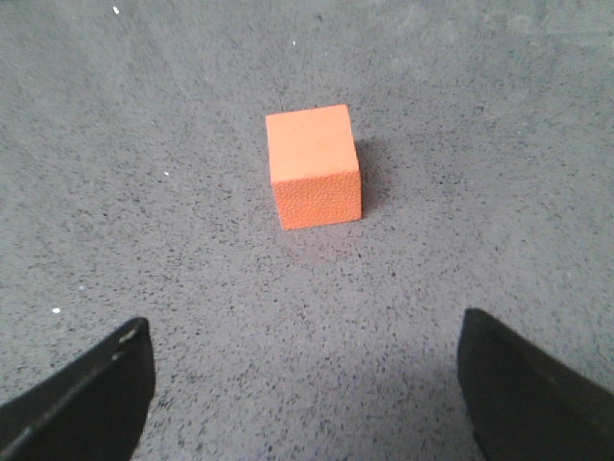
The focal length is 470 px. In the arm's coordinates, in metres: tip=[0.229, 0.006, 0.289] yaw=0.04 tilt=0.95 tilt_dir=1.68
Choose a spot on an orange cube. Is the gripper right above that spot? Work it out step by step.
Orange cube: at (312, 149)
Where the gripper would land: (348, 457)
Gap right in the picture ≈ -0.010 m
Gap up in the picture ≈ 0.178 m
Picture right, in the arm's axes = (cos(yaw), sin(yaw)) = (cos(0.04), sin(0.04)) = (0.999, 0.040)
Picture up, in the arm's axes = (-sin(yaw), cos(yaw)) = (-0.040, 0.999)
Move = gap right × picture right + gap up × picture up = -0.010 × (0.999, 0.040) + 0.178 × (-0.040, 0.999) = (-0.017, 0.177) m
Goal = tip + move = (0.229, 0.006) + (-0.017, 0.177) = (0.212, 0.183) m
Distance to move = √((-0.017)² + 0.177²) = 0.178 m
Lined up (within 0.02 m)? 0.178 ≥ 0.02, so no
